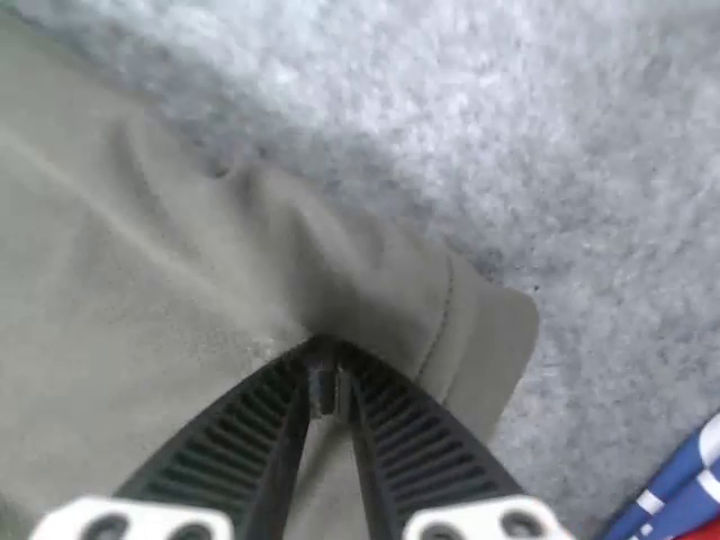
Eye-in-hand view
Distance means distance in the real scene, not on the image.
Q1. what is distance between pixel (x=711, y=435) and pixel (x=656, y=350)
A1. 1.3 in

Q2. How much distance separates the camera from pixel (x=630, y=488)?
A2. 6.0 in

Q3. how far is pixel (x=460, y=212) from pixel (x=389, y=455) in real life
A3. 2.3 in

